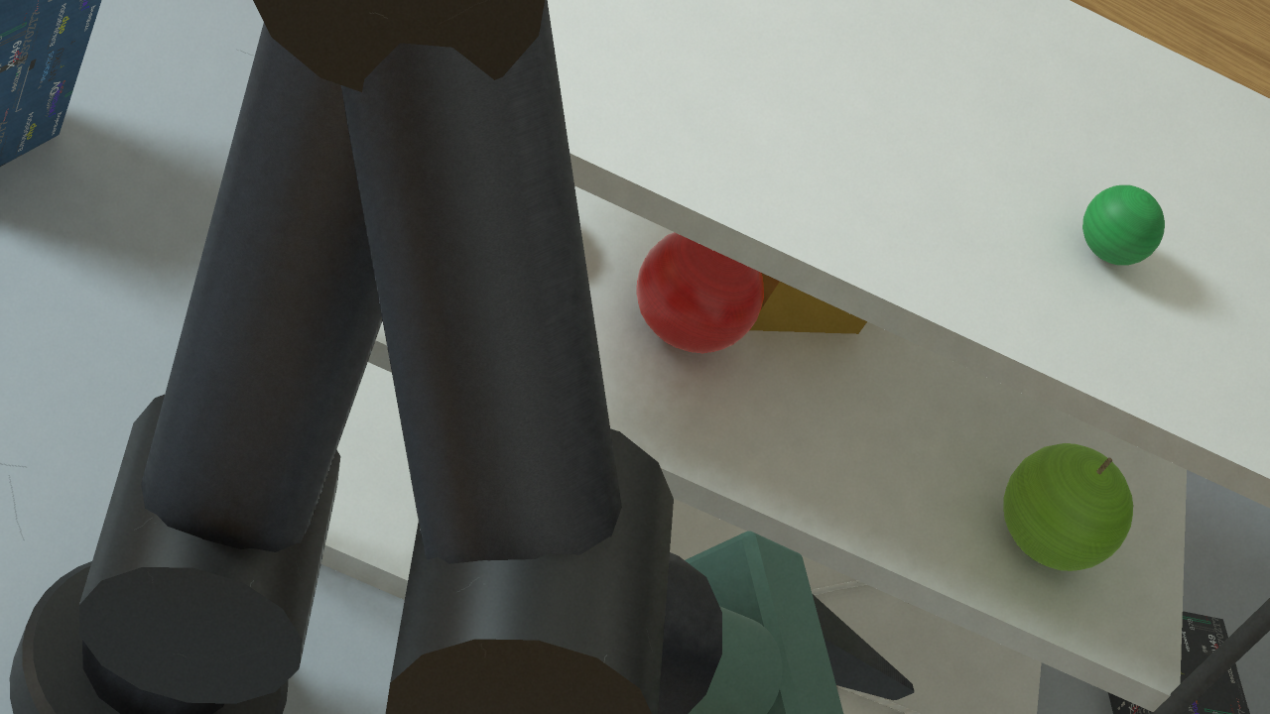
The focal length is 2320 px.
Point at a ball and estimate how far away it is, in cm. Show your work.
Pixel: (1123, 224)
Edge pixels: (1082, 225), (1164, 225)
Apparent size = 1164 - 1082 = 82 px
Real size ≈ 3.5 cm
Distance = focal length * real size / apparent size = 2320 * 3.5 / 82 = 99.0 cm
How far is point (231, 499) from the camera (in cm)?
90.7
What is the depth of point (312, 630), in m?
1.133
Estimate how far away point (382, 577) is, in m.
1.158
